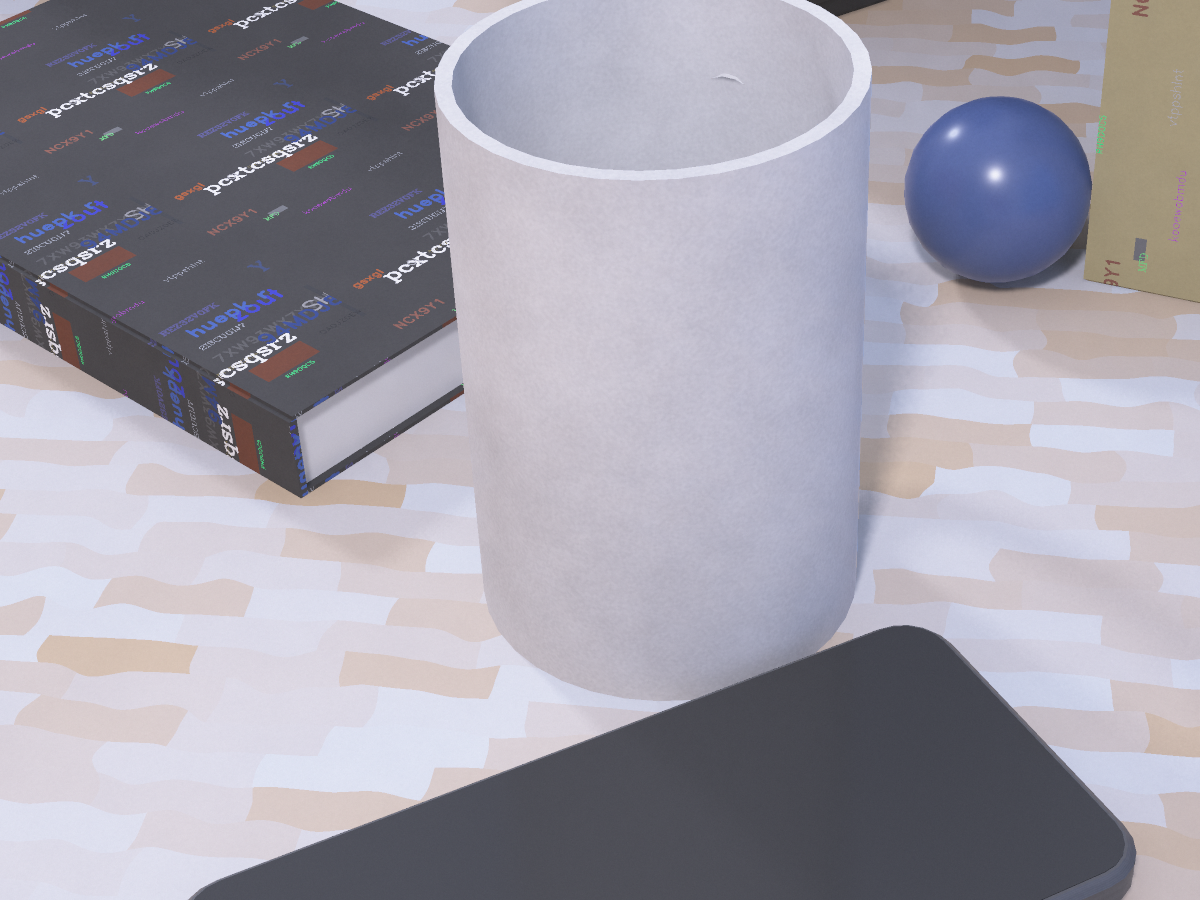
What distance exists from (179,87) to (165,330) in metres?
0.115

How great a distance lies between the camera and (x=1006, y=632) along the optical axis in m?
0.430

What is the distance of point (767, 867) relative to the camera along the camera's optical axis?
373mm

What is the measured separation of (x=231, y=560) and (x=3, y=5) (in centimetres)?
28.6

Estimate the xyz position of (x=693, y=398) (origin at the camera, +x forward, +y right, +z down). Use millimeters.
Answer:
(377, 16, -9)

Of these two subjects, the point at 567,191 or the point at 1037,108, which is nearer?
the point at 567,191

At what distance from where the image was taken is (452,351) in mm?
495

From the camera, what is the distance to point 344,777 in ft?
1.333

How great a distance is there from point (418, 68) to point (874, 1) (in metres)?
0.143

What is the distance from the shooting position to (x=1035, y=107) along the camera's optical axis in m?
0.509

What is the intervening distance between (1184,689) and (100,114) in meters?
0.310

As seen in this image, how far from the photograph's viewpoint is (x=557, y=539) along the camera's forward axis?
1.321 ft

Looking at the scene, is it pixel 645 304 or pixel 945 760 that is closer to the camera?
pixel 645 304

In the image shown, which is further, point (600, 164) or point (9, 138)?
point (9, 138)

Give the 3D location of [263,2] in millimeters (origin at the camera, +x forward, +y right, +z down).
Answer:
(619, -93, -123)

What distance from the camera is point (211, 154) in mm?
551

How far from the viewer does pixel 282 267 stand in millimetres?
508

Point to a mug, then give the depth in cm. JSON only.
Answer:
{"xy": [661, 330], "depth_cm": 36.9}
